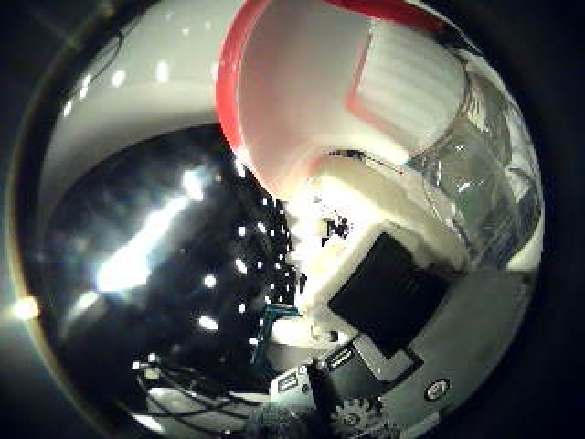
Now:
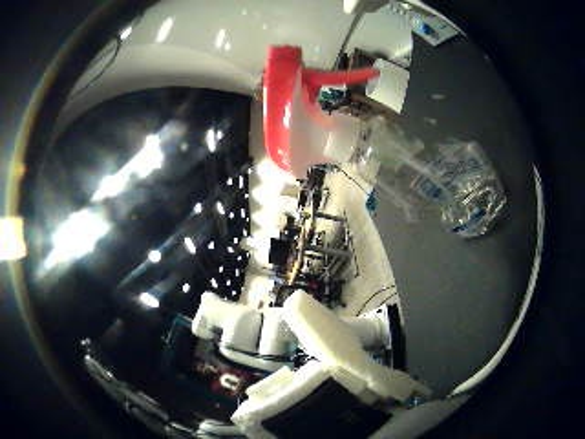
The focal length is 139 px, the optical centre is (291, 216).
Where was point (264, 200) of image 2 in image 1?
[298, 213]
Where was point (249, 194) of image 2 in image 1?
[284, 210]
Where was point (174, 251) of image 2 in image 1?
[227, 274]
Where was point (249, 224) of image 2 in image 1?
[290, 238]
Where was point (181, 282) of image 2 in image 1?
[238, 303]
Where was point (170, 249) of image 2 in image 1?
[223, 272]
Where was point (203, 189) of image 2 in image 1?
[243, 213]
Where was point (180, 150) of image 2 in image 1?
[215, 180]
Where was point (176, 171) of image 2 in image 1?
[215, 199]
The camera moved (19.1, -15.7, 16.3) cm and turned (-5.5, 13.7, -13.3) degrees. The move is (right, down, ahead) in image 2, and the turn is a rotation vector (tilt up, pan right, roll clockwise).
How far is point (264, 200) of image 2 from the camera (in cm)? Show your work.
Same point in image 1: (298, 213)
Lens distortion: small
Corrected for the turn = (298, 213) rotated by (5.5, -13.7, 13.3) degrees = (267, 197)
Shift in x = 267 − 264 = 3 px, too small to triangulate
Estimated depth ≈ 629.6 cm
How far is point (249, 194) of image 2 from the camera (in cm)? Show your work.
Same point in image 1: (284, 210)
Lens distortion: small
Corrected for the turn = (284, 210) rotated by (5.5, -13.7, 13.3) degrees = (253, 191)
Shift in x = 253 − 249 = 4 px, too small to triangulate
Estimated depth ≈ 634.0 cm
